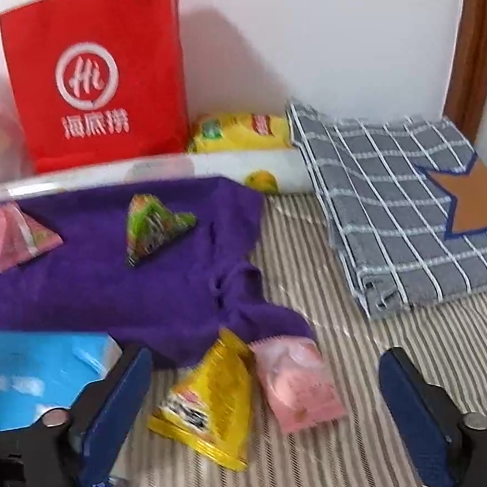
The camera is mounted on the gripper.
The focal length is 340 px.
the pink packet width:
5 cm
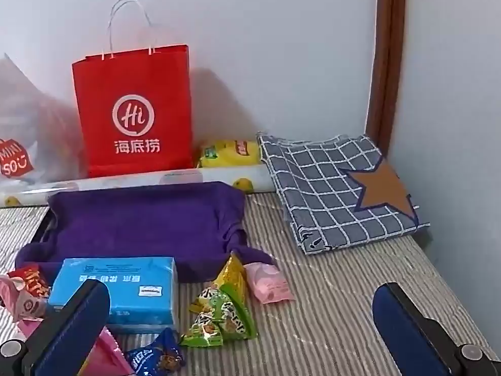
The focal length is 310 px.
the pink pouch width:
5 cm
